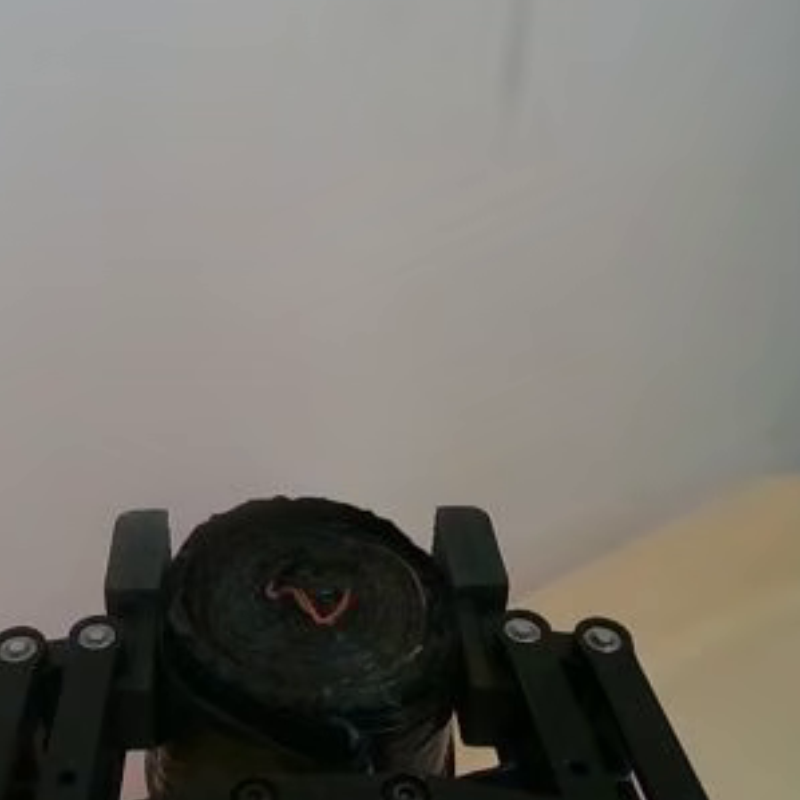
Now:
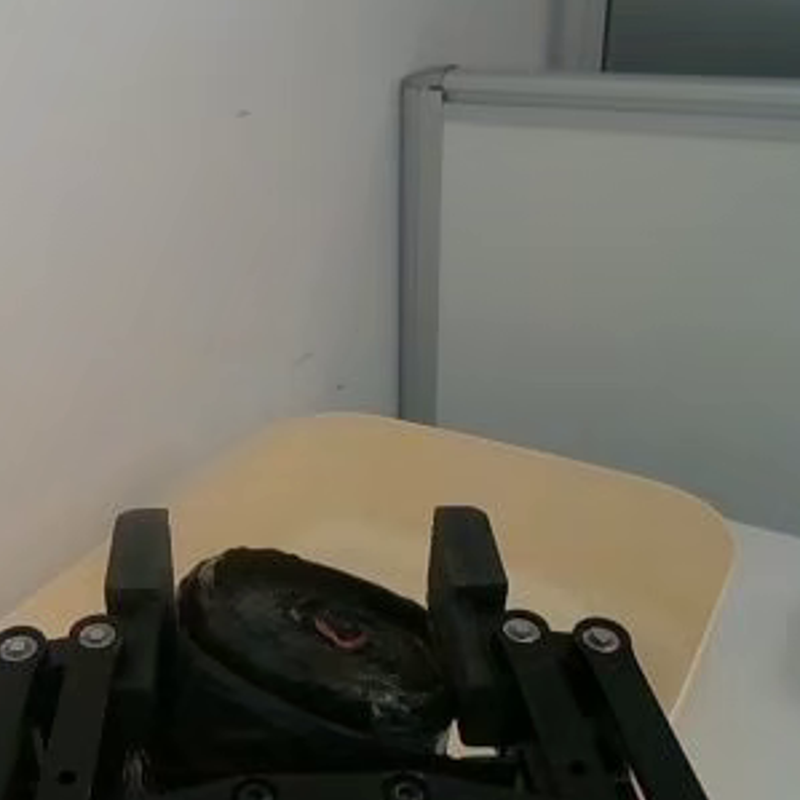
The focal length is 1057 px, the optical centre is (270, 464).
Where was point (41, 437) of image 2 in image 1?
[531, 470]
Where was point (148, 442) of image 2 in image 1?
[620, 487]
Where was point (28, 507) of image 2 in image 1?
[511, 530]
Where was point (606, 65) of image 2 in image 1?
out of view
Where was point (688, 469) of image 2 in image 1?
out of view
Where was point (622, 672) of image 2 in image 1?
on the gripper
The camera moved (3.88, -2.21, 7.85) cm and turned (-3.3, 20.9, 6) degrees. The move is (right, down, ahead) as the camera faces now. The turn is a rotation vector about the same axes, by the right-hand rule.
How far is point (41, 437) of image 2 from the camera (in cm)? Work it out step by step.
Same point in image 1: (531, 470)
Lens distortion: small
With the camera's turn undone = (531, 470) rotated by (3.3, -20.9, -6) degrees = (136, 402)
Shift in x = 136 - 41 = 95 px
Pixels from centre = 136 - 270 = -134 px
Depth = (focal length * move right - pixels from centre * move ahead) / shift = (1057 * 3.88 - (-134) * 7.85) / 95 = (4101.16 - (-1051.9)) / 95 = 5153.06 / 95 = 54.2 cm
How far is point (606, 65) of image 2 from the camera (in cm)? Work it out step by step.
Same point in image 1: out of view, so can't triangulate
Estimated depth ~ 94.7 cm
